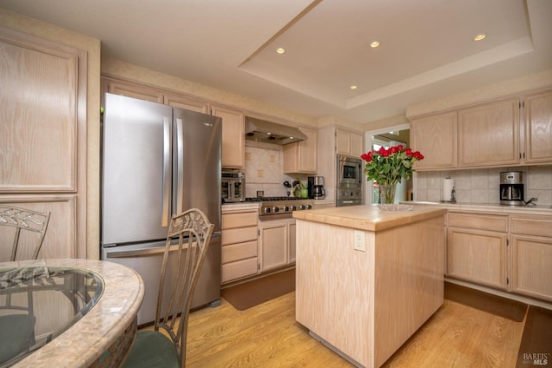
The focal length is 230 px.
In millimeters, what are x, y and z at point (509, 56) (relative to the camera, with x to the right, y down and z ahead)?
(2200, -1199, 2179)

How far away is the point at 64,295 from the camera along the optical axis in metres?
0.81

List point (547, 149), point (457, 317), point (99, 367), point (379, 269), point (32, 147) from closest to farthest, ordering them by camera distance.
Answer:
point (99, 367) < point (379, 269) < point (32, 147) < point (457, 317) < point (547, 149)

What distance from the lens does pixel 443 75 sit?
2583mm

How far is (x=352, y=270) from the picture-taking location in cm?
142

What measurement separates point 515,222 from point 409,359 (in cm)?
186

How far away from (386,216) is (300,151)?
8.04ft

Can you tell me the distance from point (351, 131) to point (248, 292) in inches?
125

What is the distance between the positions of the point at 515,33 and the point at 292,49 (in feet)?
6.48

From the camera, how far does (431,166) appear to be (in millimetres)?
3151

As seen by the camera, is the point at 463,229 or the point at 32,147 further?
the point at 463,229

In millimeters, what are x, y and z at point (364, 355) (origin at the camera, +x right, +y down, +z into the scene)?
(527, 1015, 1362)

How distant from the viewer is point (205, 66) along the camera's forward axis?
234 cm

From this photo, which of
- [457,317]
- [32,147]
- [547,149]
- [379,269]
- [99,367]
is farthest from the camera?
[547,149]

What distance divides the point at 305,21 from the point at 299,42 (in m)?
0.31

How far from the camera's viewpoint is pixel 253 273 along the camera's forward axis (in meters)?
2.81

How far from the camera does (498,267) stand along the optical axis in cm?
239

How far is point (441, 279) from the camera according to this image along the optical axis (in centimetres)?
207

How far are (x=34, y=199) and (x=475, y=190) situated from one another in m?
4.56

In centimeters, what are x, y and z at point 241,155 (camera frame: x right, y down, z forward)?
(-45, -37, 304)

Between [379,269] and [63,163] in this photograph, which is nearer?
[379,269]

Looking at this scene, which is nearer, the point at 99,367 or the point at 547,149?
the point at 99,367

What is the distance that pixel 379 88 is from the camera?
3.21m
